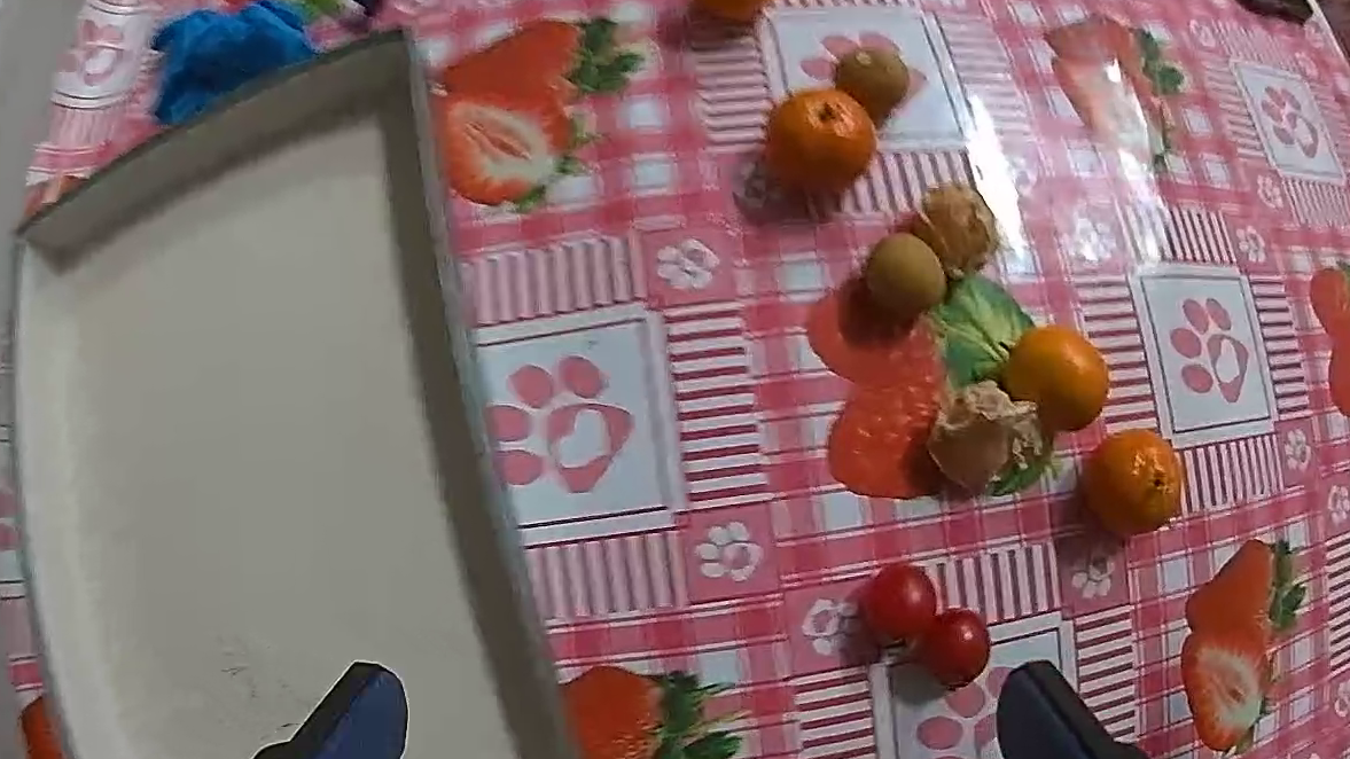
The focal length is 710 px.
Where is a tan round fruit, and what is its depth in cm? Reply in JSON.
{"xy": [904, 279], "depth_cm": 21.0}
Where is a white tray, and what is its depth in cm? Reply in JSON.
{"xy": [260, 491], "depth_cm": 21.9}
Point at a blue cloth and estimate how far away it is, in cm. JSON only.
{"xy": [210, 52], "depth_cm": 21.2}
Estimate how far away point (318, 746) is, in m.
0.080
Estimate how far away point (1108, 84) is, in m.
0.240
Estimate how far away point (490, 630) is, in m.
0.217
